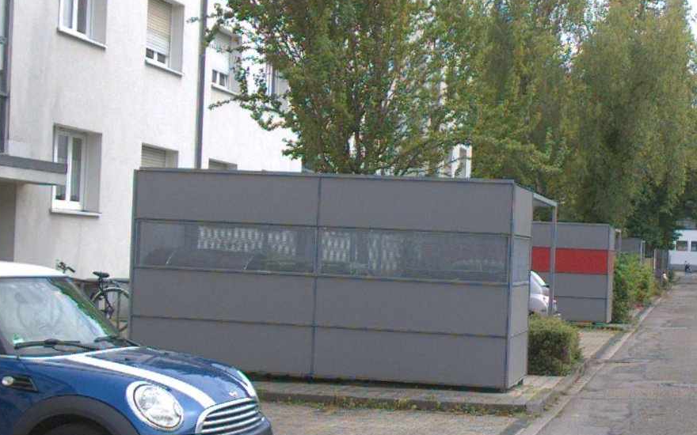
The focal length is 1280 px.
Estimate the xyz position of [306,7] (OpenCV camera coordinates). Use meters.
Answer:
(-0.64, -3.08, 19.88)

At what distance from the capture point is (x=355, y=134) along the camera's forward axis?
1948 centimetres

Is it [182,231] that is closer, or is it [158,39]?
[182,231]

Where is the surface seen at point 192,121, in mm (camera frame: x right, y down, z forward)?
(-3182, -1888, 26873)

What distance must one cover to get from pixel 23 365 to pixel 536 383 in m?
8.88

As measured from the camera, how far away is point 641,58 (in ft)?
142

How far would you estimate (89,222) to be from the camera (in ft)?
74.2

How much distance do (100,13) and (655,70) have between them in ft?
79.2

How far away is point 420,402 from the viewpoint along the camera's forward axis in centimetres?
1324

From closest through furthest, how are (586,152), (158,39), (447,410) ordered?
(447,410) → (158,39) → (586,152)

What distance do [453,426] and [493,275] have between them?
290 centimetres

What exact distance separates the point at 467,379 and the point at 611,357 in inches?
278

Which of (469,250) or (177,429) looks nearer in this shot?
(177,429)

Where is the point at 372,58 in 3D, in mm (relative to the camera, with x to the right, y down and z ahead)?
(370, -2282, 19274)

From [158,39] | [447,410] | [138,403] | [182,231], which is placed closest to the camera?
[138,403]

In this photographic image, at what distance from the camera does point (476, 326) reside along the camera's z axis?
46.7 ft

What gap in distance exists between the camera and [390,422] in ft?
39.2

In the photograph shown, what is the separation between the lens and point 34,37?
2063cm

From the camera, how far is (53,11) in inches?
834

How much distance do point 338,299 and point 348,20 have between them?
17.7ft

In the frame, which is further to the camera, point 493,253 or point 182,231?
point 182,231

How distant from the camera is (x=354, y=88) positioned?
65.2ft

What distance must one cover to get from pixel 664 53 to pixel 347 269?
30068mm
